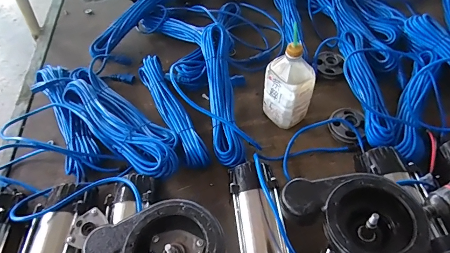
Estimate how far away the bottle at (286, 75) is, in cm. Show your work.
Edge pixels: (296, 22), (274, 123)
Physical span: about 22.2 cm
Span in the image = sqrt((296 - 274)^2 + (123 - 22)^2) = 103 px
Focal length: about 330 px
Distance from the camera = focal length * physical span / span in the image = 330 * 22.2 / 103 = 71.1 cm
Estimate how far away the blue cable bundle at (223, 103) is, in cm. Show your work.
Edge pixels: (211, 23), (232, 166)
Physical span: about 33.2 cm
Span in the image = sqrt((232 - 211)^2 + (166 - 23)^2) = 145 px
Distance from the camera = focal length * physical span / span in the image = 330 * 33.2 / 145 = 75.6 cm
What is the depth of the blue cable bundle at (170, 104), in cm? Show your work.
Edge pixels: (143, 58), (202, 166)
Physical span: about 29.0 cm
Span in the image = sqrt((202 - 143)^2 + (166 - 58)^2) = 123 px
Distance from the camera = focal length * physical span / span in the image = 330 * 29.0 / 123 = 77.8 cm
